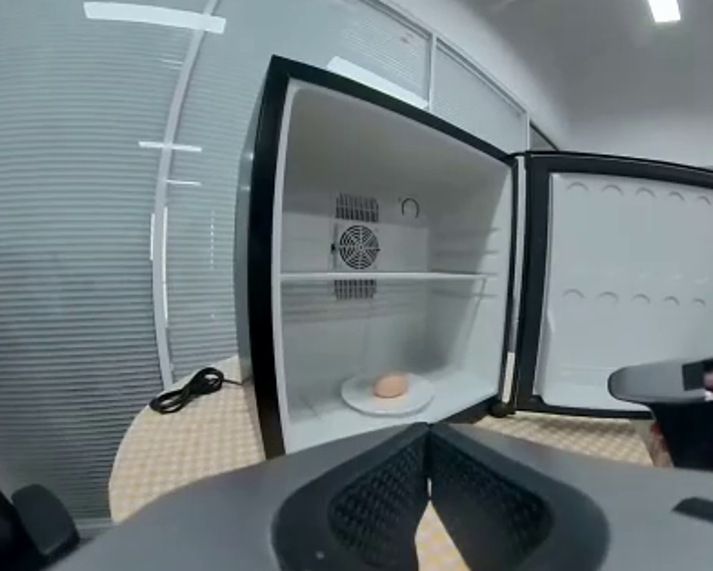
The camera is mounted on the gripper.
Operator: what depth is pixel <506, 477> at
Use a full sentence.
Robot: From the lens, pixel <506, 477> is about 5.6cm away.
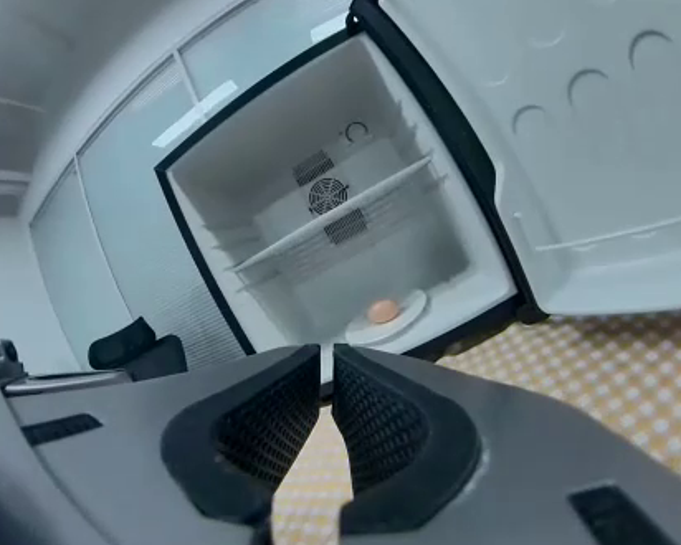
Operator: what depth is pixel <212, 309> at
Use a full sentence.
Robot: From the lens, pixel <212, 309> is about 124.8cm away.
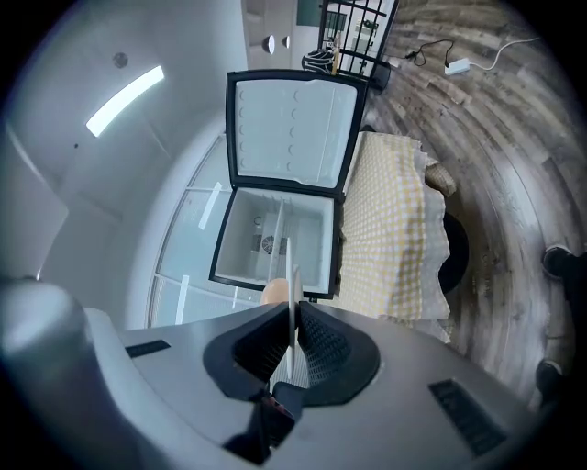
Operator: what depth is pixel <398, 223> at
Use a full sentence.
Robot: From the lens, pixel <398, 223> is about 22.7cm away.
